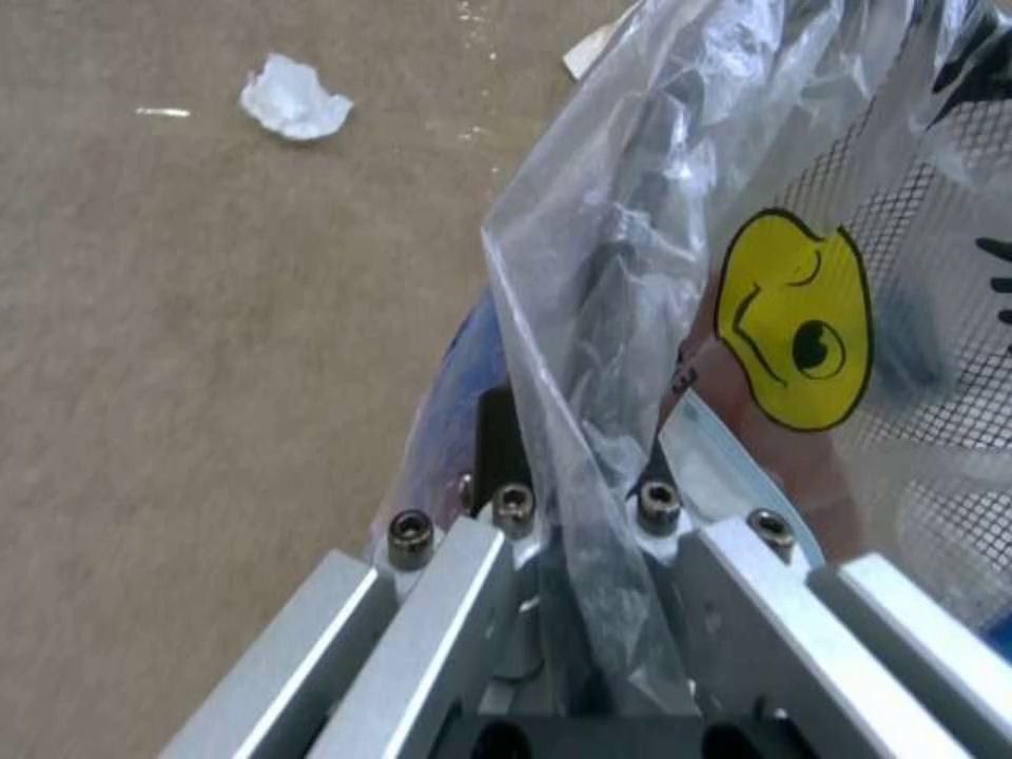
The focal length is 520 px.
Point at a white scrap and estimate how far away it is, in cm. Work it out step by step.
Pixel: (286, 98)
Opposite edges: (261, 73), (330, 133)
Apparent size = √((330 - 261)² + (133 - 73)²) = 91 px
Real size ≈ 9.6 cm
Distance = focal length · real size / apparent size = 520 · 9.6 / 91 = 54.9 cm
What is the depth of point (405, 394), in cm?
48.3
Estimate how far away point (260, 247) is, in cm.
50.0
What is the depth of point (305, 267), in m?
0.504
